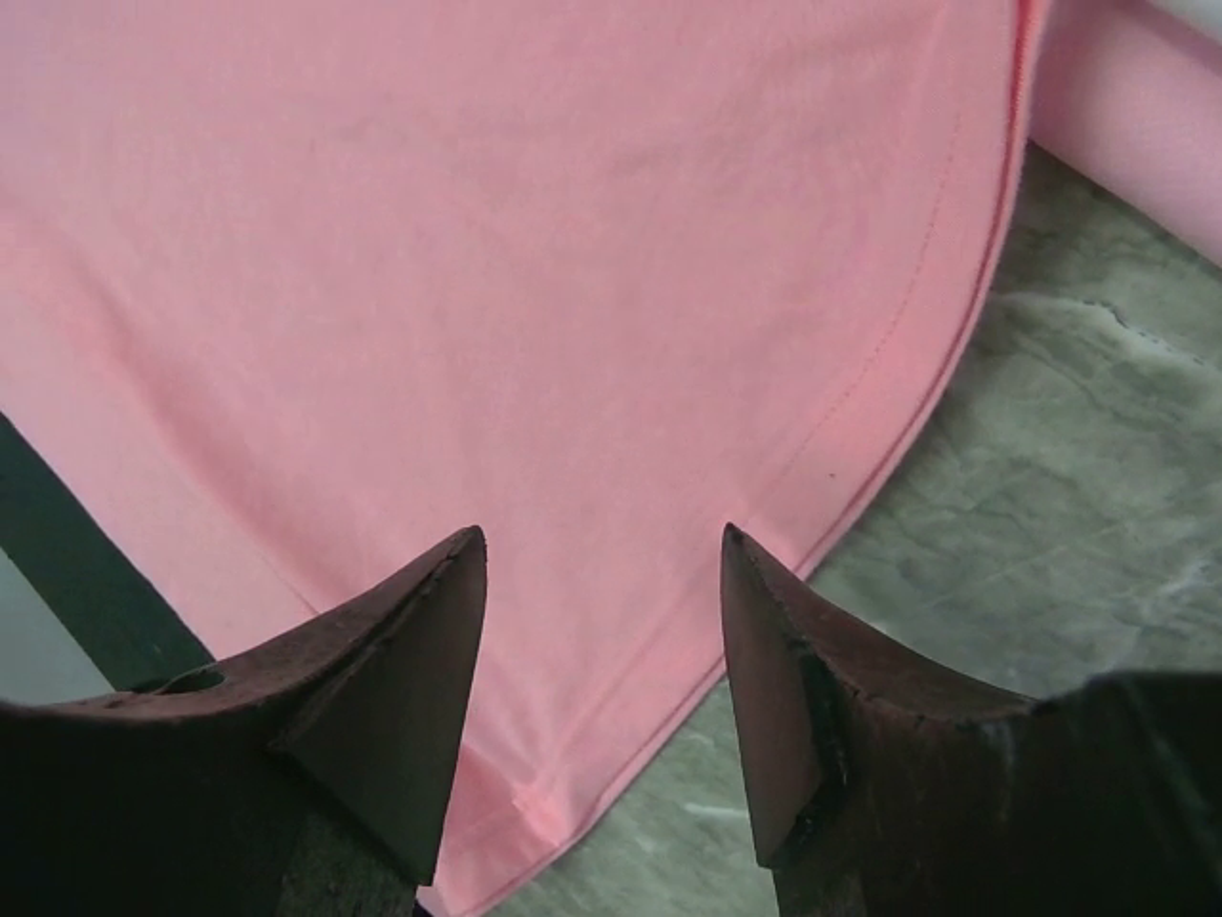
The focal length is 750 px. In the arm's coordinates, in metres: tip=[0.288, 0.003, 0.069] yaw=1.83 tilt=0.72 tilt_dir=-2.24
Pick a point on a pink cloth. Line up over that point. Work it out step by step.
Pink cloth: pixel (596, 281)
Where the gripper would land: (712, 463)
Gap right in the picture ≈ -0.035 m
Gap up in the picture ≈ 0.045 m
Picture right, in the arm's axes = (cos(yaw), sin(yaw)) = (cos(1.83), sin(1.83)) = (-0.256, 0.967)
Picture up, in the arm's axes = (-sin(yaw), cos(yaw)) = (-0.967, -0.256)
Move = gap right · picture right + gap up · picture up = -0.035 · (-0.256, 0.967) + 0.045 · (-0.967, -0.256) = (-0.035, -0.045) m
Goal = tip + move = (0.288, 0.003) + (-0.035, -0.045) = (0.253, -0.042) m
Length of the move = √((-0.035)² + (-0.045)²) = 0.057 m
Lined up to begin with (within 0.02 m)? 0.057 ≥ 0.02, so no
